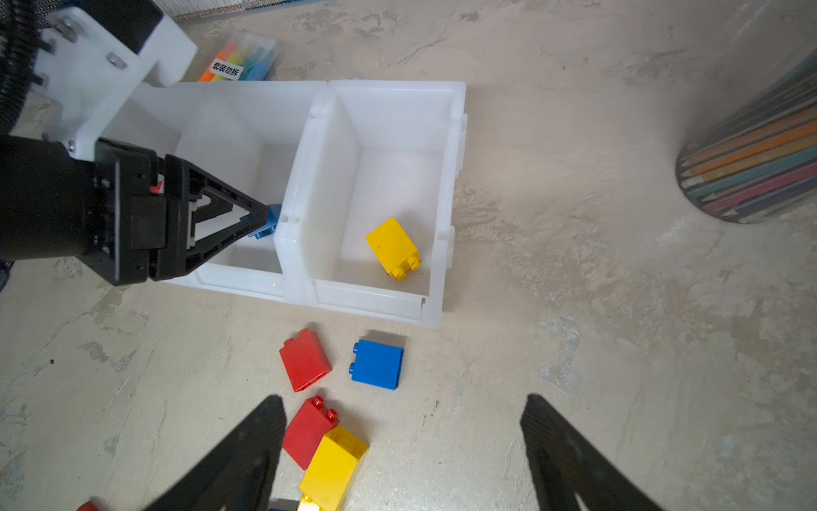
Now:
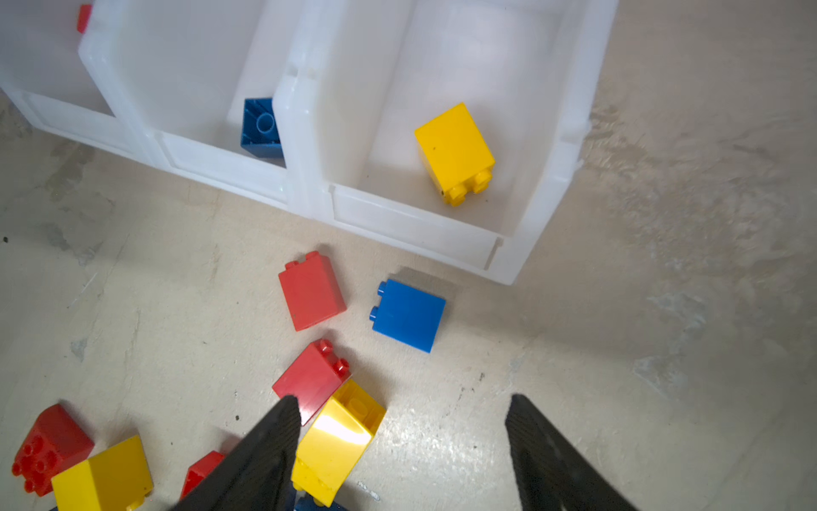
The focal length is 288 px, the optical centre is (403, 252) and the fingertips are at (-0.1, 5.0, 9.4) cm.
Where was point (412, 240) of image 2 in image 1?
[372, 309]
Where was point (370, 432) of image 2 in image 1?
[356, 459]
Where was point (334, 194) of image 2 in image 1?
[315, 286]
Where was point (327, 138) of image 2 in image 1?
[307, 252]
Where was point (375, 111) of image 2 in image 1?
[339, 226]
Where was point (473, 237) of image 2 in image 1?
[409, 300]
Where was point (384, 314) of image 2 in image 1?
[359, 366]
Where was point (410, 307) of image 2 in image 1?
[378, 358]
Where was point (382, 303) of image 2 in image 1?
[357, 359]
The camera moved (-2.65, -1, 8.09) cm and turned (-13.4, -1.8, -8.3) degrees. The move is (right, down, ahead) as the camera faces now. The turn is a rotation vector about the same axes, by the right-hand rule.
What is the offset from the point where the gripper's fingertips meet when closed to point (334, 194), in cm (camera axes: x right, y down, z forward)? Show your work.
Same point in image 1: (315, 286)
Lens distortion: small, but non-square pixels can throw off triangulation
Depth ≈ 15.8 cm
Right of the camera ≈ -3.8 cm
Down from the camera ≈ -2.9 cm
From the fingertips = (right, down, depth) - fingertips = (-3.8, -2.9, 15.8) - (-0.1, 5.0, 9.4) = (-3.7, -7.9, 6.4) cm
Between the fingers? no
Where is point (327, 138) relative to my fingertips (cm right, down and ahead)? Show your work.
Same point in image 1: (307, 252)
Lens distortion: small, but non-square pixels can throw off triangulation
Depth ≈ 14.5 cm
Right of the camera ≈ -3.9 cm
Down from the camera ≈ -5.4 cm
From the fingertips = (right, down, depth) - fingertips = (-3.9, -5.4, 14.5) - (-0.1, 5.0, 9.4) = (-3.8, -10.4, 5.1) cm
Between the fingers? no
